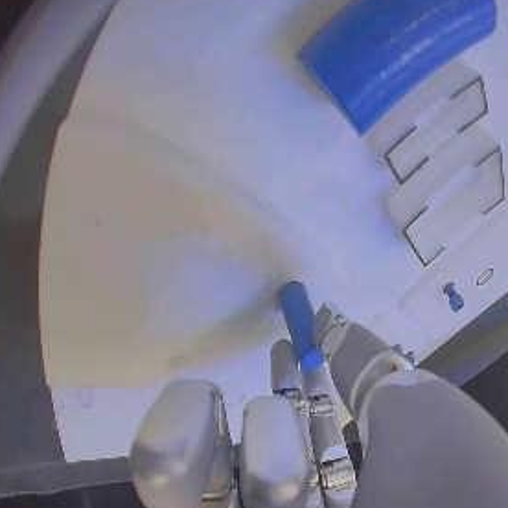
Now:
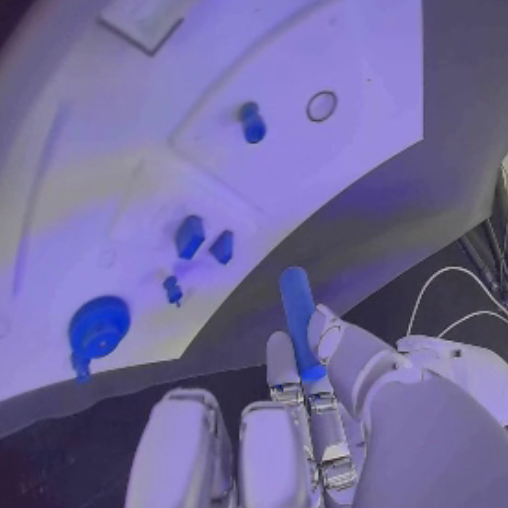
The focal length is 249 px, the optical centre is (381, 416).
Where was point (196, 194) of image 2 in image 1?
[400, 328]
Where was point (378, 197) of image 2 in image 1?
[499, 311]
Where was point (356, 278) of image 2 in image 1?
[469, 366]
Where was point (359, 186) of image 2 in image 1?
[490, 308]
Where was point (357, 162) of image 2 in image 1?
[493, 295]
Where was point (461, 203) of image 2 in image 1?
out of view
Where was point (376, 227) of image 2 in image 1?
[493, 329]
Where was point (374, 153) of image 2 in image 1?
[504, 287]
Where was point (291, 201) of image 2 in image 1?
[449, 326]
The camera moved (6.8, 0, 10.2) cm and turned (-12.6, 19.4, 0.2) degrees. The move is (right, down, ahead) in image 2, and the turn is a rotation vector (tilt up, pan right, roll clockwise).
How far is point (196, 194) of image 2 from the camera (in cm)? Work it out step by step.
In image 1: (400, 328)
Lens distortion: too large to triangulate
Depth by eye ≈ 11.8 cm
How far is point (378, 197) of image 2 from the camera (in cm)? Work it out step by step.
In image 1: (499, 311)
Lens distortion: too large to triangulate
Depth by eye ≈ 26.3 cm
